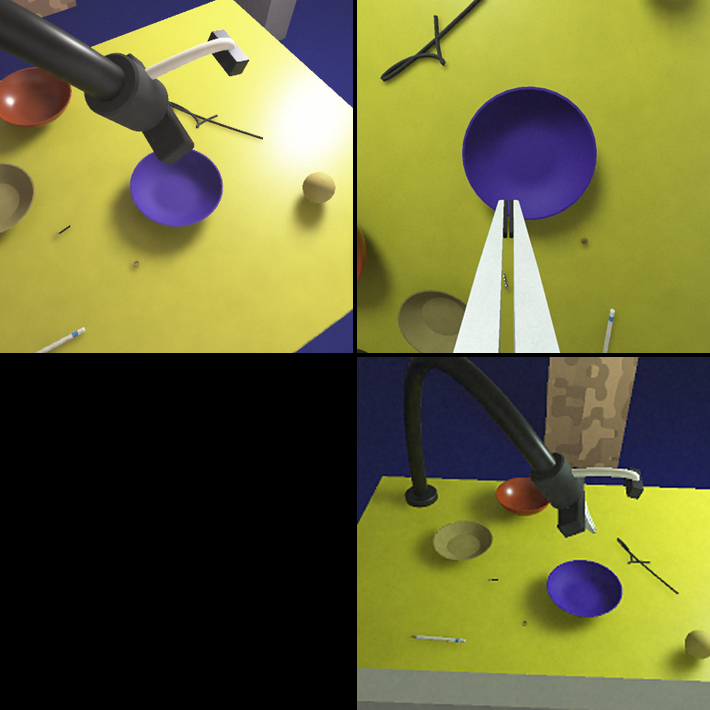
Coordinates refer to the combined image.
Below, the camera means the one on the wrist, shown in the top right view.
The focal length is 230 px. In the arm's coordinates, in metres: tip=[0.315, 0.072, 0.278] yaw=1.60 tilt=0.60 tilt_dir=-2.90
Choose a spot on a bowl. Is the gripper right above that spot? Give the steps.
Bowl: pixel (530, 151)
Going straight down, the gripper lands at: (528, 152)
Error right in the image ≈ 0.002 m
Error up in the image ≈ 0.001 m
Image right, in the arm's axes = (cos(yaw), sin(yaw)) = (cos(1.60), sin(1.60)) = (-0.029, 1.000)
Image up, in the arm's axes = (-sin(yaw), cos(yaw)) = (-1.000, -0.029)
Move = error right · image right + error up · image up = 0.002 · (-0.029, 1.000) + 0.001 · (-1.000, -0.029) = (-0.001, 0.002) m
Target = tip + move = (0.315, 0.072) + (-0.001, 0.002) = (0.314, 0.074) m
Length of the move = √((-0.001)² + 0.002²) = 0.002 m
Lined up (within 0.02 m)? 0.002 < 0.02, so yes
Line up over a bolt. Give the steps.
Bolt: pixel (505, 282)
Going straight down, the gripper lands at: (528, 152)
Error right in the image ≈ -0.030 m
Error up in the image ≈ -0.212 m
Image right, in the arm's axes = (cos(yaw), sin(yaw)) = (cos(1.60), sin(1.60)) = (-0.029, 1.000)
Image up, in the arm's axes = (-sin(yaw), cos(yaw)) = (-1.000, -0.029)
Move = error right · image right + error up · image up = -0.030 · (-0.029, 1.000) + (-0.212) · (-1.000, -0.029) = (0.213, -0.024) m
Target = tip + move = (0.315, 0.072) + (0.213, -0.024) = (0.528, 0.048) m
Length of the move = √(0.213² + (-0.024)²) = 0.214 m
Lined up to begin with (within 0.02 m)? 0.214 ≥ 0.02, so no
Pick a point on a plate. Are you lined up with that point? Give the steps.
Plate: pixel (431, 321)
Going straight down, the gripper lands at: (528, 152)
Error right in the image ≈ -0.165 m
Error up in the image ≈ -0.311 m
Image right, in the arm's axes = (cos(yaw), sin(yaw)) = (cos(1.60), sin(1.60)) = (-0.029, 1.000)
Image up, in the arm's axes = (-sin(yaw), cos(yaw)) = (-1.000, -0.029)
Move = error right · image right + error up · image up = -0.165 · (-0.029, 1.000) + (-0.311) · (-1.000, -0.029) = (0.316, -0.156) m
Target = tip + move = (0.315, 0.072) + (0.316, -0.156) = (0.631, -0.084) m
Length of the move = √(0.316² + (-0.156)²) = 0.352 m
Lined up (within 0.02 m)? 0.352 ≥ 0.02, so no
